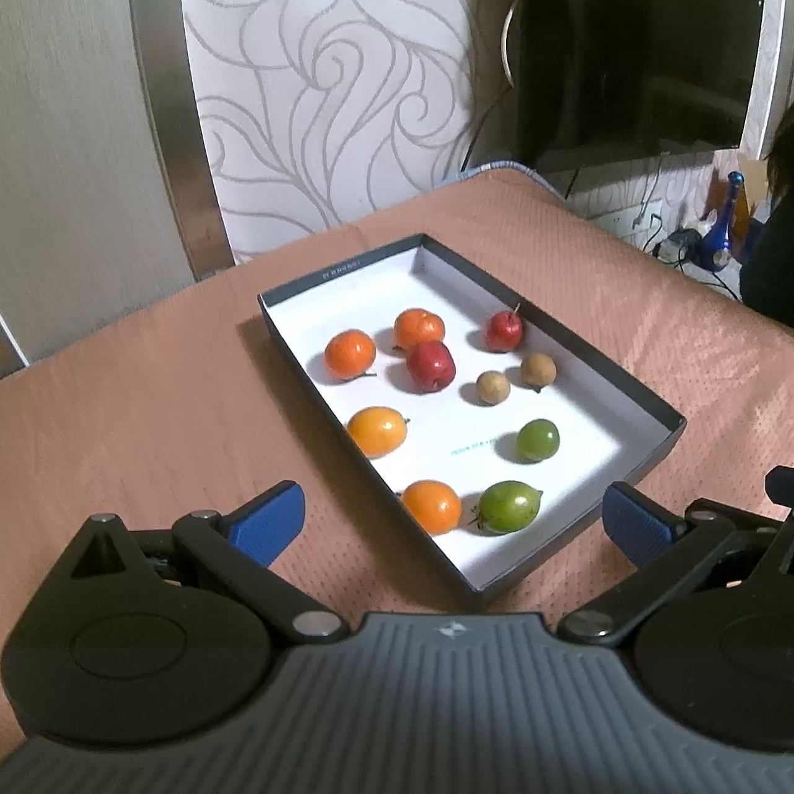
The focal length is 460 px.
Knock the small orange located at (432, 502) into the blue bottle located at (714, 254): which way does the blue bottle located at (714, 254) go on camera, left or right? Right
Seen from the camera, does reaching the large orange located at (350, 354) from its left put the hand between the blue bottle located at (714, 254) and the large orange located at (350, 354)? No
